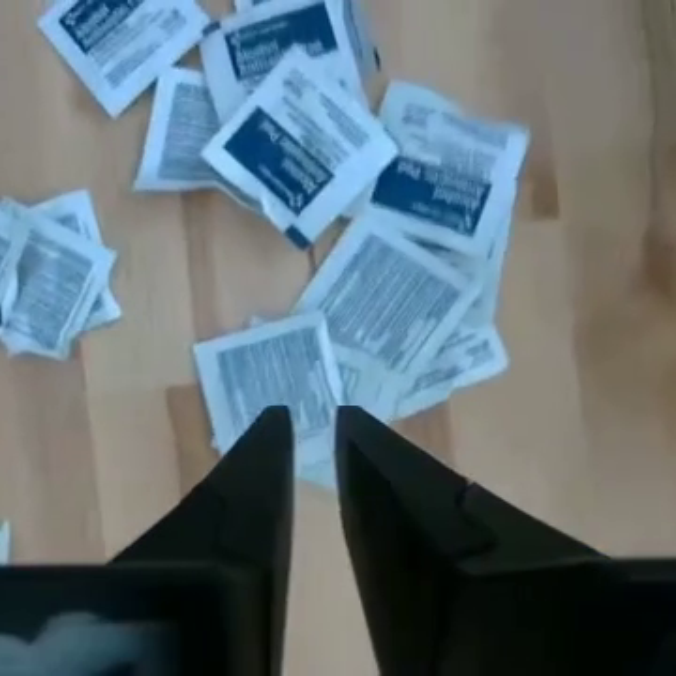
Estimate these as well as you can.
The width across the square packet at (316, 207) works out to 51mm.
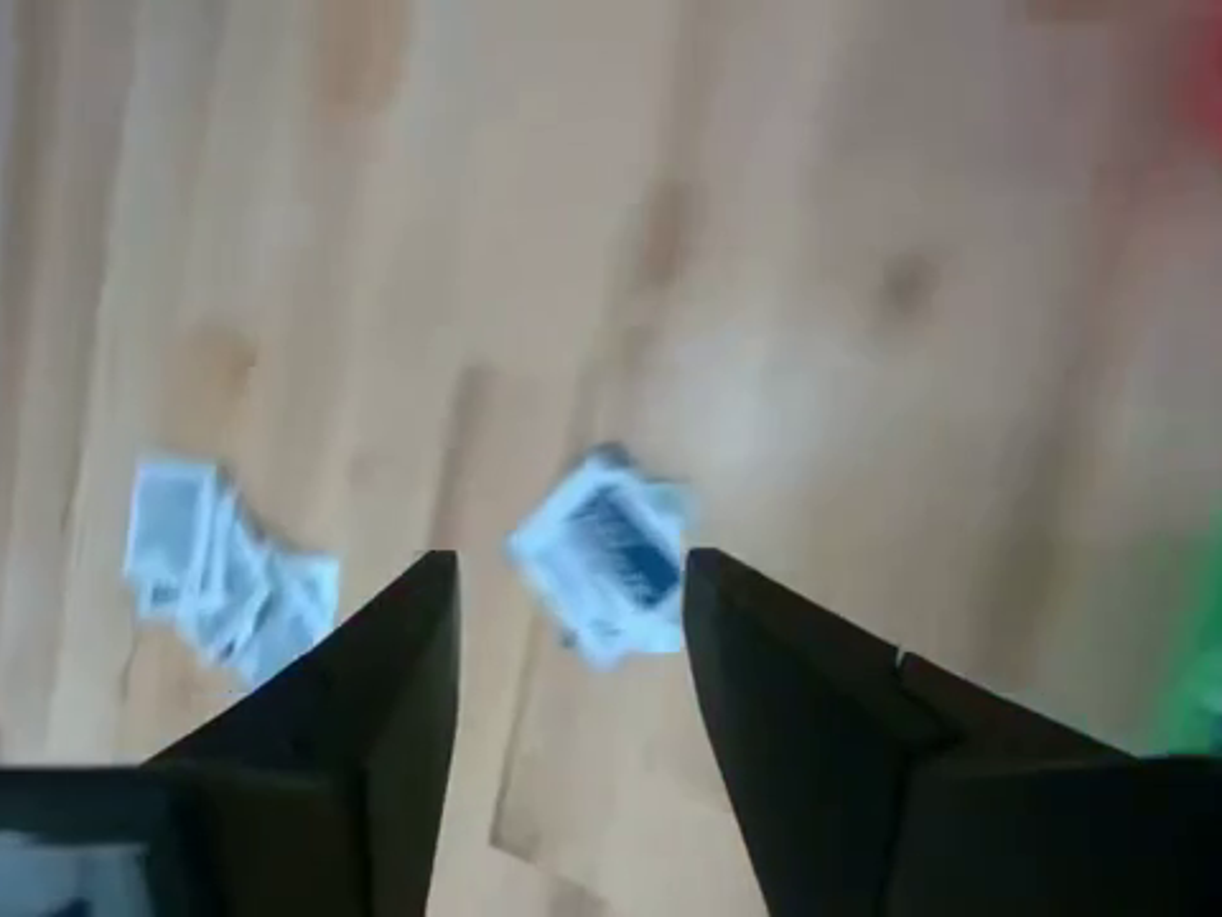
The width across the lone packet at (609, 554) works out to 53mm.
